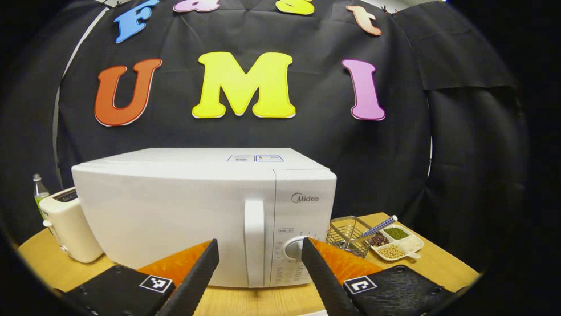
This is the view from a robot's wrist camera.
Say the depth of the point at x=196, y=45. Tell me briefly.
Close to 507 millimetres.
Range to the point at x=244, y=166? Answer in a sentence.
The point at x=244, y=166 sits about 219 millimetres away.
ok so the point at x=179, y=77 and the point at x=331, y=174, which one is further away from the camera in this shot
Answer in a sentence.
That's the point at x=179, y=77.
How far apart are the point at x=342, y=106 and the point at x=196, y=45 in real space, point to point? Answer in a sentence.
They're about 604 millimetres apart.
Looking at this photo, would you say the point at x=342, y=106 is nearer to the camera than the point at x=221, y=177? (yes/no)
no
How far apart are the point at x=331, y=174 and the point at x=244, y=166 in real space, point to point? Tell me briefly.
approx 104 millimetres
